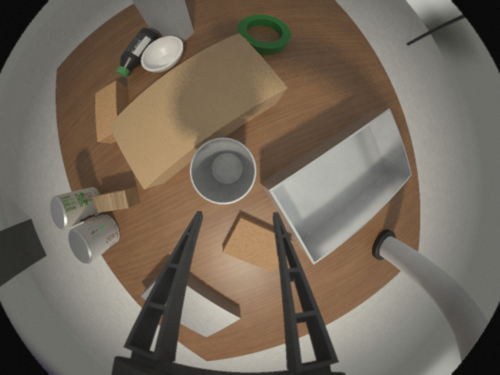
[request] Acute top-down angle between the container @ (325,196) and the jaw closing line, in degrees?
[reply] 33°
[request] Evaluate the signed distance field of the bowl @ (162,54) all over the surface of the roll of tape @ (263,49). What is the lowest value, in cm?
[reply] 11 centimetres
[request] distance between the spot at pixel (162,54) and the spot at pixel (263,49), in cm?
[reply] 21 centimetres
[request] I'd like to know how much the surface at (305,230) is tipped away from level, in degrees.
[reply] 0°
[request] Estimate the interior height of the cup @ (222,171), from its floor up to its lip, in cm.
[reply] 11 centimetres
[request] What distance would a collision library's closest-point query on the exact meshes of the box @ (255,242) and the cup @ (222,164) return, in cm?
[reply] 6 centimetres
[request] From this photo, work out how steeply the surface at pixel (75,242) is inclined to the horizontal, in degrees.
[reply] 0°
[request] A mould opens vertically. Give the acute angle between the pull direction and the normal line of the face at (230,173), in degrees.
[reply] 0°
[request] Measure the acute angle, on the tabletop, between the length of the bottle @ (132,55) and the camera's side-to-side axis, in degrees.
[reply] 64°
